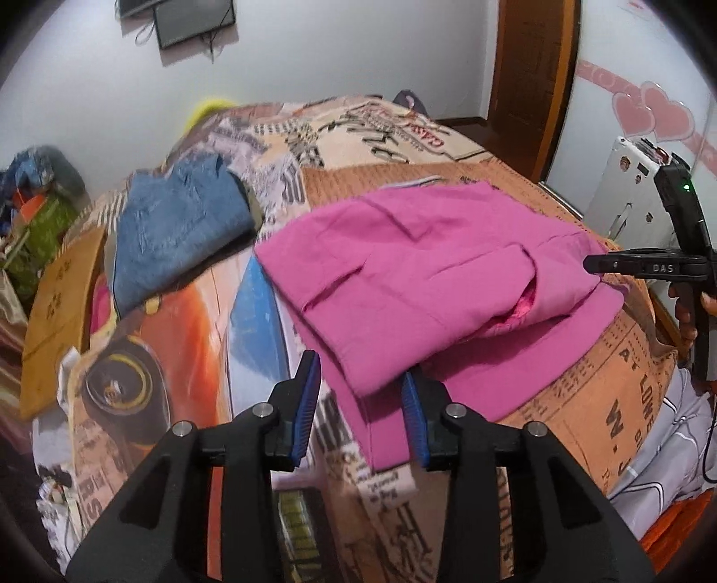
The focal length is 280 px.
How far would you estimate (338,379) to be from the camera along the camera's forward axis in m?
0.150

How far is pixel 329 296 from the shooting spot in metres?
0.166

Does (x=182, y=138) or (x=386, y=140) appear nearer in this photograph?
(x=386, y=140)

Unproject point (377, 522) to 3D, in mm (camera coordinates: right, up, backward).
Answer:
(9, -113, -97)

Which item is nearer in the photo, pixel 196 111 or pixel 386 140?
pixel 386 140

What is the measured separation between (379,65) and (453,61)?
25.73 inches

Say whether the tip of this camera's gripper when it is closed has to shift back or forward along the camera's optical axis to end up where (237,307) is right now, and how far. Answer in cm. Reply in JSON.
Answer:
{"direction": "forward", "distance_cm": 8.7}

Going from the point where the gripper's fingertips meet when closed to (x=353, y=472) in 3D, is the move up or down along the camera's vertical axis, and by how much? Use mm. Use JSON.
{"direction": "down", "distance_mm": 60}

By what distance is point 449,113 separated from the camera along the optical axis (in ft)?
5.970

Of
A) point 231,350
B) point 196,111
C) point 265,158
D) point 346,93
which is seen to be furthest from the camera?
point 346,93

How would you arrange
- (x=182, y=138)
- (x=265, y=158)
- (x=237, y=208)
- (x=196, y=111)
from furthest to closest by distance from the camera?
(x=196, y=111) > (x=182, y=138) > (x=265, y=158) > (x=237, y=208)

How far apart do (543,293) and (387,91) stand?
6.220 feet

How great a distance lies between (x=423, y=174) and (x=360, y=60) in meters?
1.474

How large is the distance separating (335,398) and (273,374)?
0.165ft

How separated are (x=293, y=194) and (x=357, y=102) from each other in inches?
19.02

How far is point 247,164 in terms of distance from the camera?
20.20 inches

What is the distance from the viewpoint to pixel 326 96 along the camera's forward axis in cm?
136.1

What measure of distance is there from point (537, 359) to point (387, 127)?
500 mm

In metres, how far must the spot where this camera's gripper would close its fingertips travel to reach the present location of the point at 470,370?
0.060

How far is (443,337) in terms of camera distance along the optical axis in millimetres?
115

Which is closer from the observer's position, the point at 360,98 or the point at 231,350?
the point at 231,350

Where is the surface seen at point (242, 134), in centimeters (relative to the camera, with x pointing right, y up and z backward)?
(-28.5, 37.5, -54.9)

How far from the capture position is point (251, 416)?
7.2 centimetres

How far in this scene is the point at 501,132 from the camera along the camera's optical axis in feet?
5.975

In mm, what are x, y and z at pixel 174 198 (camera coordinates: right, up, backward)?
(-280, 136, -330)

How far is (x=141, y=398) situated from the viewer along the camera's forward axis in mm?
181

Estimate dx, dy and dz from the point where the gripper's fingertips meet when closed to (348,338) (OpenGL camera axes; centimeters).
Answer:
(-0.5, 1.1, -0.1)
